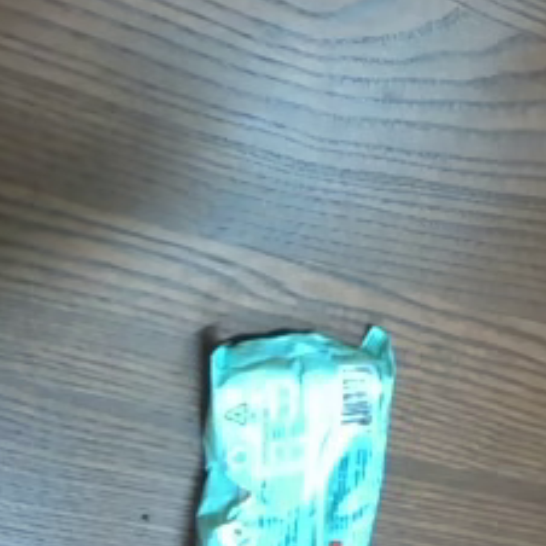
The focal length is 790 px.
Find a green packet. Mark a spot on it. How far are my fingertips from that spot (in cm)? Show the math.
Where the fingertips would meet: at (338, 442), depth ≈ 9.5 cm
Green packet: at (298, 426), depth ≈ 30.4 cm
Forward = object depth − fingertip depth = 30.4 − 9.5 = 20.9 cm
Right of the fingertips ≈ -1.8 cm
Down from the fingertips ≈ 6.8 cm
Distance = √(forward² + right² + down²) = √(20.9² + (-1.8)² + 6.8²) = 22.1 cm
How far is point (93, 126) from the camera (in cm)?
29.3
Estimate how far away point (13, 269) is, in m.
0.29
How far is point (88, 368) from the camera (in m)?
0.30
